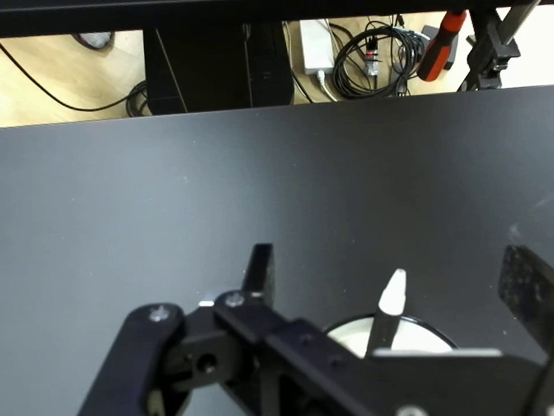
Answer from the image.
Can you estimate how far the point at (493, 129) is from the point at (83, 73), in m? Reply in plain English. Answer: roughly 1.245 m
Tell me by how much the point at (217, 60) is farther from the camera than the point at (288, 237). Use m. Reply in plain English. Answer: Something like 0.148 m.
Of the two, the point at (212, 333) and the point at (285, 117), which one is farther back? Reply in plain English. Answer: The point at (285, 117), it's more distant.
